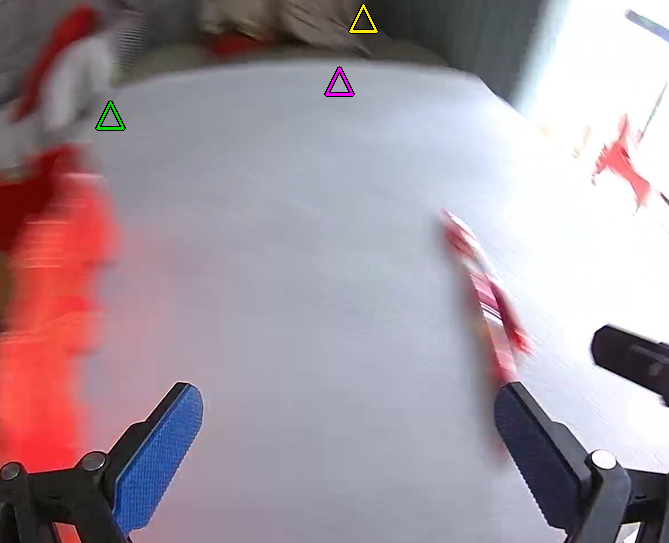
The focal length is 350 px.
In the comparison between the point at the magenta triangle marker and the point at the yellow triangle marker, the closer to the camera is the point at the magenta triangle marker.
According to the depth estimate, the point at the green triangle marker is 16.7 inches from the camera.
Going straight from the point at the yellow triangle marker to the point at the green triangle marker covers 42.9 inches.
